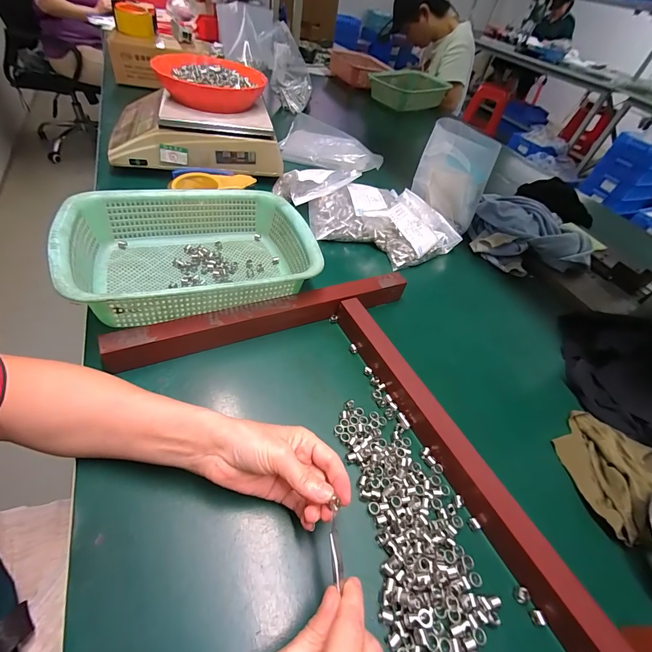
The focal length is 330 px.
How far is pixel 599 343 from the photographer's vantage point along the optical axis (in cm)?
47.0

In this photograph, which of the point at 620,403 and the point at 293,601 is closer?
the point at 293,601

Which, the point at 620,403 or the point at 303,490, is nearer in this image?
the point at 303,490

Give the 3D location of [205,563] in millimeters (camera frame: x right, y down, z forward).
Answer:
(-96, 189, 264)

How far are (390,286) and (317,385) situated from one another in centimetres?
19.4

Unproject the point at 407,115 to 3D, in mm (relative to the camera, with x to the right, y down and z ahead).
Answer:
(351, -912, 1429)

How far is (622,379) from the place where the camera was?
0.443 meters

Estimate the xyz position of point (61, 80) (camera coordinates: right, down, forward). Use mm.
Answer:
(-1514, -1404, 1844)

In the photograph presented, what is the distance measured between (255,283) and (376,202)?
37.7 centimetres

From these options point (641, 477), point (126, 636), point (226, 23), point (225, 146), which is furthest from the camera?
point (226, 23)

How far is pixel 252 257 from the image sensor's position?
518 millimetres

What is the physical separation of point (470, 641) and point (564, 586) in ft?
0.283

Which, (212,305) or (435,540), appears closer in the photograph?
(435,540)

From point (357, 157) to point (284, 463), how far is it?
2.475ft

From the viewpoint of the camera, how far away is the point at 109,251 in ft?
1.502

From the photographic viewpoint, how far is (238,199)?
0.510m

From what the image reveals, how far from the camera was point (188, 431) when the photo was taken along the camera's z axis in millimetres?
272

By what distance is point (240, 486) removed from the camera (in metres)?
0.271

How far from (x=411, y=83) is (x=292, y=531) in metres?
1.698

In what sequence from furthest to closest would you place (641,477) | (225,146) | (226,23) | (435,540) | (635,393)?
1. (226,23)
2. (225,146)
3. (635,393)
4. (641,477)
5. (435,540)

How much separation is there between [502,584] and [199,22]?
86.36 inches

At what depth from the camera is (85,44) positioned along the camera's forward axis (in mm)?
1649

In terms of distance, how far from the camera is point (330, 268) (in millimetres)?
628
